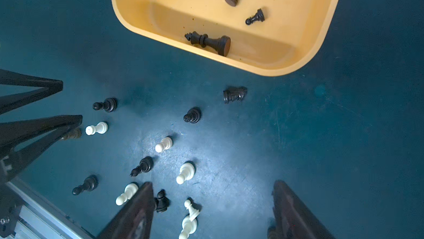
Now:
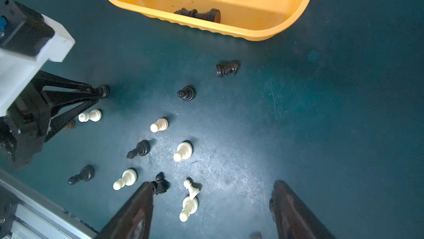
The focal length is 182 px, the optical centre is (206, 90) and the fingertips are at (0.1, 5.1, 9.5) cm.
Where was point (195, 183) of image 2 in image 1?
[195, 204]
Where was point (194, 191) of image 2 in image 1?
[194, 212]
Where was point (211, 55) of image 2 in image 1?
[219, 80]
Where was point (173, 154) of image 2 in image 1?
[175, 174]
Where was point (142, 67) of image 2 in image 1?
[150, 84]
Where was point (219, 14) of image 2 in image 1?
[229, 42]
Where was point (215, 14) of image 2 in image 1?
[225, 41]
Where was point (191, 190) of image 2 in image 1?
[191, 210]
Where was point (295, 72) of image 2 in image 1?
[301, 104]
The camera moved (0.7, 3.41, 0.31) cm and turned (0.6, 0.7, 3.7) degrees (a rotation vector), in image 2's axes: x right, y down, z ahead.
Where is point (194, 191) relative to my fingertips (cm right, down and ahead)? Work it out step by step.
Same point in image 1: (194, 212)
Lens distortion: small
With the camera's turn undone = (194, 212) rotated by (-0.6, -0.7, -3.7) degrees = (200, 215)
Disparity in y = 215 - 191 = 24 px
Pixels from centre = 215 - 90 = 125 px
Depth = (focal length × move down - pixels from centre × move ahead) / disparity = (182 × 3.41 - 125 × 0.31) / 24 = (620.62 - 38.75) / 24 = 581.87 / 24 = 24.2 cm
Right of the camera ≈ -1.6 cm
Down from the camera ≈ 12.4 cm
From the fingertips = (right, down, depth) - fingertips = (-1.6, 12.4, 24.2) - (0.1, 5.1, 9.5) = (-1.7, 7.3, 14.7) cm
Between the fingers? no
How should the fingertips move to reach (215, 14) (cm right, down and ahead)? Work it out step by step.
Same point in image 1: (225, 41)
Lens distortion: small
With the camera's turn undone = (225, 41) rotated by (-0.6, -0.7, -3.7) degrees = (220, 42)
Disparity in y = 42 - 14 = 28 px
Pixels from centre = 42 - 90 = -48 px
Depth = (focal length × move down - pixels from centre × move ahead) / disparity = (182 × 3.41 - (-48) × 0.31) / 28 = (620.62 - (-14.88)) / 28 = 635.5 / 28 = 22.7 cm
Right of the camera ≈ 1.1 cm
Down from the camera ≈ -8.9 cm
From the fingertips = (right, down, depth) - fingertips = (1.1, -8.9, 22.7) - (0.1, 5.1, 9.5) = (1.0, -14.0, 13.2) cm
Between the fingers? no
